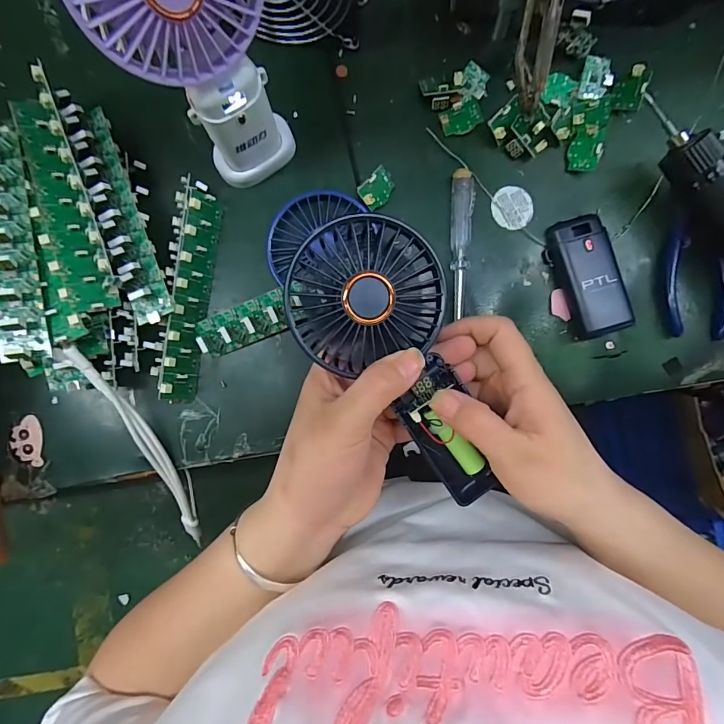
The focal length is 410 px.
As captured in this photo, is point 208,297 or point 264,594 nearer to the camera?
point 264,594

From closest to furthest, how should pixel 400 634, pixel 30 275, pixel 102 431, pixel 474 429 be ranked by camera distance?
pixel 400 634, pixel 474 429, pixel 30 275, pixel 102 431

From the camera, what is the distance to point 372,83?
0.330 metres

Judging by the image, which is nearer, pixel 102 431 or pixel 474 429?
pixel 474 429

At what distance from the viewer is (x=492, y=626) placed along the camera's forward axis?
201 mm

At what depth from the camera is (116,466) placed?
1.076ft

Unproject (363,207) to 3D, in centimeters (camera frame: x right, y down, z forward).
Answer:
(0.1, -11.9, 32.1)

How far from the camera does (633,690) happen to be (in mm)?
173

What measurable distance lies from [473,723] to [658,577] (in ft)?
0.466

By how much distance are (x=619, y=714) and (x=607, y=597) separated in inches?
2.23

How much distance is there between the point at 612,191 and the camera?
336mm

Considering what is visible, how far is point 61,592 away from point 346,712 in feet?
4.130

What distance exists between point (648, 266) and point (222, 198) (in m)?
0.344

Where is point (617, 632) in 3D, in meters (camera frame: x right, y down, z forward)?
(0.120, 0.128, 0.195)

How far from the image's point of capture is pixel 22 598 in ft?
3.417

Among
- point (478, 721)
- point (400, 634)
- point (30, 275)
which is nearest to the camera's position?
point (478, 721)

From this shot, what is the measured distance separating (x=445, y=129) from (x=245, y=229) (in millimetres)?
176

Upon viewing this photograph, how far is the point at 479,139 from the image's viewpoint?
0.327 metres

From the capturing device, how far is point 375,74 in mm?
330

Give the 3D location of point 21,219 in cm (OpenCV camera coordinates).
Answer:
(-23.1, -9.6, 28.2)

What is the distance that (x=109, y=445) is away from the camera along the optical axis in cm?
32.7

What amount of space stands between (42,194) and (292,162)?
17.7 centimetres
